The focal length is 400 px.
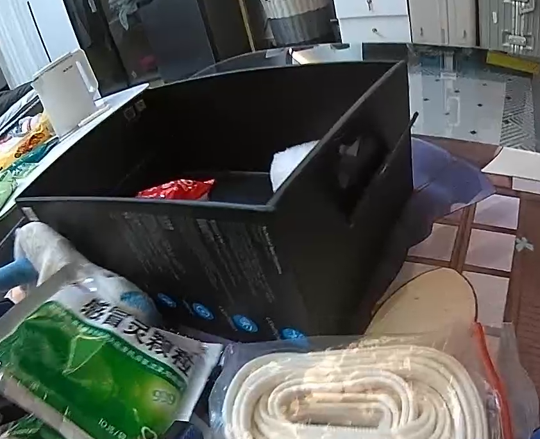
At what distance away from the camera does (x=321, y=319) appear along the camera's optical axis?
0.124 m

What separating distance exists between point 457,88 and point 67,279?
35.0 centimetres

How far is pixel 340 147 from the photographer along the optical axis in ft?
0.400

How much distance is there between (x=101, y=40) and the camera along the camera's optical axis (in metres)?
2.550

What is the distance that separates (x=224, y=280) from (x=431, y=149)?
0.174 meters

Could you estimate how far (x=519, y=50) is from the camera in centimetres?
134.5

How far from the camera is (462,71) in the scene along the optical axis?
0.371 meters

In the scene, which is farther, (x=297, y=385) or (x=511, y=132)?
(x=511, y=132)

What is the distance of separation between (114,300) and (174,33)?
7.897 feet

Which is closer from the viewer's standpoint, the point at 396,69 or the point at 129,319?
the point at 129,319

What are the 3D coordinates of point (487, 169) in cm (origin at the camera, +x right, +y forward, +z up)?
(12.4, 20.6, 3.5)

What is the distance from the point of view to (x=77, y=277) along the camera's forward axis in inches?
5.93

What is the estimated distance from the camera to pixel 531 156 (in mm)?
210

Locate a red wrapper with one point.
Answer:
(176, 189)

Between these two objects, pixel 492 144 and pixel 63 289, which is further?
pixel 492 144

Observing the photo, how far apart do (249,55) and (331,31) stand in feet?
5.146

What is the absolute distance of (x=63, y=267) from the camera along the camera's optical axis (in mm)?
152

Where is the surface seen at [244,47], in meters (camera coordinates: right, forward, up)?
(-0.204, 2.243, 1.049)
